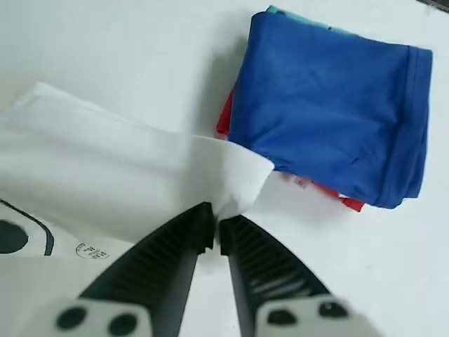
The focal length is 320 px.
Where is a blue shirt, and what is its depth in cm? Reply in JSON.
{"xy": [330, 105], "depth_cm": 26.6}
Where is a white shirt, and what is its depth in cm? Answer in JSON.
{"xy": [113, 182], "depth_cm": 16.9}
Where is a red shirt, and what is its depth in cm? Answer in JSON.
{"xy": [223, 121], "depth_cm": 28.8}
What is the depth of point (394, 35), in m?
0.37
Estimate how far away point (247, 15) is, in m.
0.33
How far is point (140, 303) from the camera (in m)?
0.08
